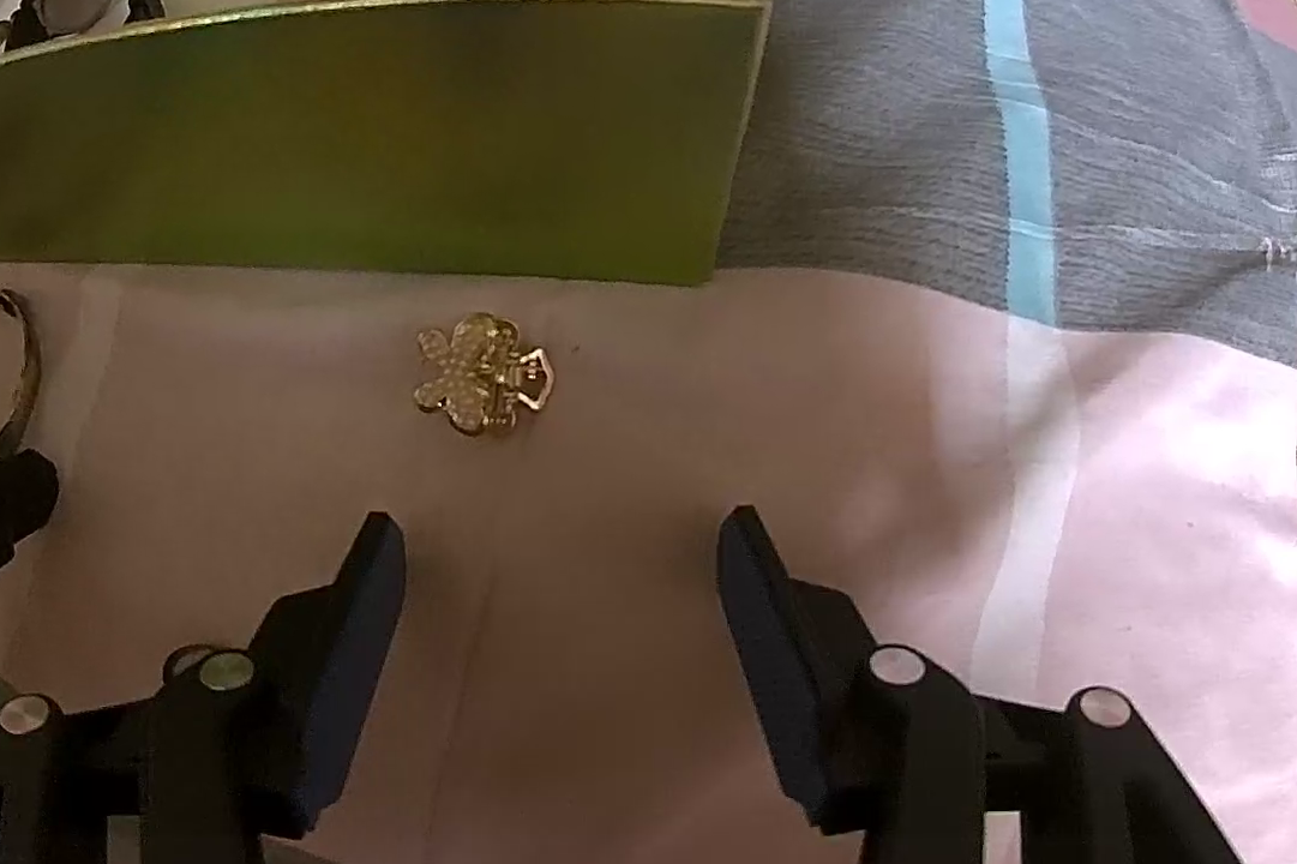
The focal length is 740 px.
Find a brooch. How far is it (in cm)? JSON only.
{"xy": [487, 373], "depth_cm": 13.1}
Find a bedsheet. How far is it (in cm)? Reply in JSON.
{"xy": [1120, 97], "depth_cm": 15.9}
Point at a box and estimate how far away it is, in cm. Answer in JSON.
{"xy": [547, 130], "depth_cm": 10.4}
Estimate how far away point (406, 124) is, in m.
0.105
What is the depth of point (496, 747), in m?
0.113
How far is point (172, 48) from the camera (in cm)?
8.9
